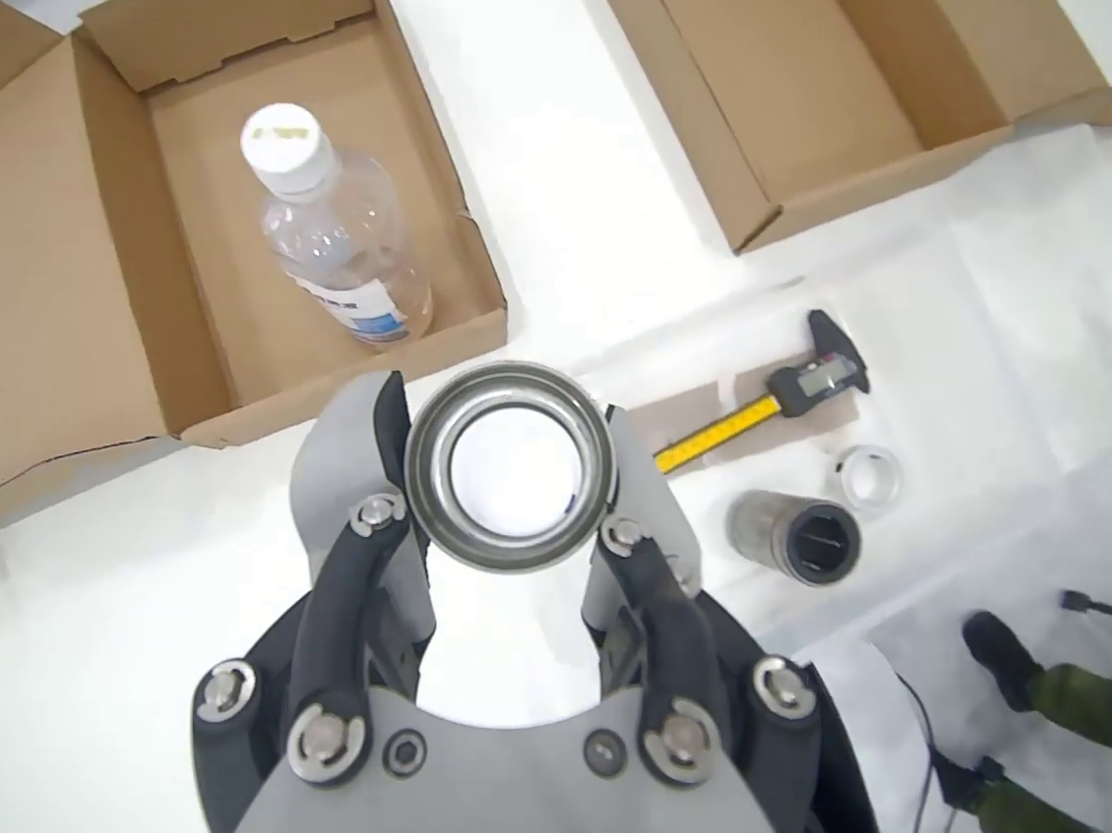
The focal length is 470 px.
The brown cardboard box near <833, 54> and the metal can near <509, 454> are 503 mm apart.
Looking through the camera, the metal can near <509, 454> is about 104 mm away.
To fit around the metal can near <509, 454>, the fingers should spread 46 mm.
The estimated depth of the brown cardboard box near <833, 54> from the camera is 379 mm.
